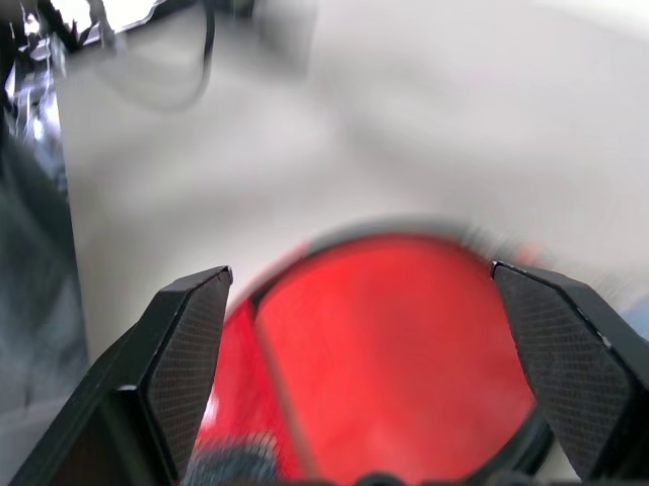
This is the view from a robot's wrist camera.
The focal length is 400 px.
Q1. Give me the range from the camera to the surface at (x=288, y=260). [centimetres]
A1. 28.9 cm

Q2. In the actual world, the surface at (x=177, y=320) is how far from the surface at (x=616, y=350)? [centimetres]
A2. 7.2 cm

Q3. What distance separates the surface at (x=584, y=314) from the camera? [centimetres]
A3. 7.0 cm

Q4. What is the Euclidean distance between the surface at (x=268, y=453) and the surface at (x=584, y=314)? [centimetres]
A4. 18.5 cm

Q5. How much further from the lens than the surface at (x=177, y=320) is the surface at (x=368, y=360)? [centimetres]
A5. 16.8 cm

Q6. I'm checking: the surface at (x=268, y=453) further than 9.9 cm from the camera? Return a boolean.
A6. true

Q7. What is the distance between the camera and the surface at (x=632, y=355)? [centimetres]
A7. 6.2 cm

